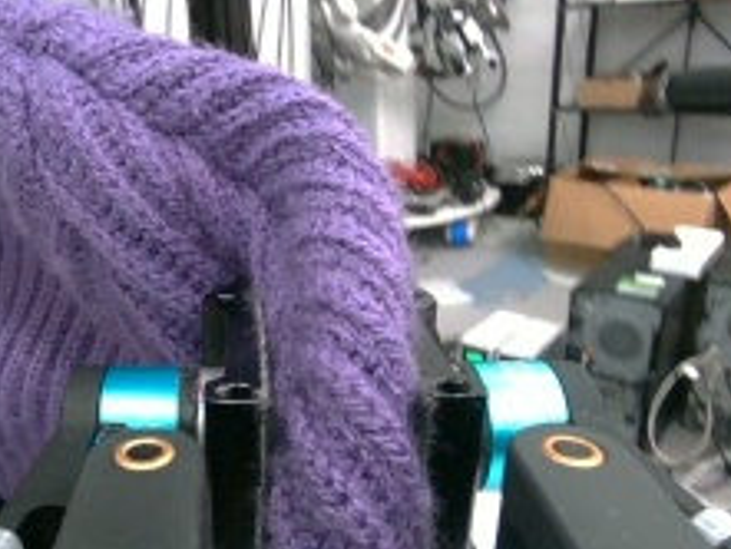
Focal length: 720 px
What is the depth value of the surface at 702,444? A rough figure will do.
5 feet
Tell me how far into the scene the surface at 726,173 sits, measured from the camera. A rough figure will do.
9 feet
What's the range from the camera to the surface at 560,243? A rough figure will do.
9 feet
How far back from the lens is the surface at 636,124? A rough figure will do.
10 feet
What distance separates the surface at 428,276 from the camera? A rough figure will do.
9 feet
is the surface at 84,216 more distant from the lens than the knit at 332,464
Yes
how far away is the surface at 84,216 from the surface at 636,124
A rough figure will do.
11 feet
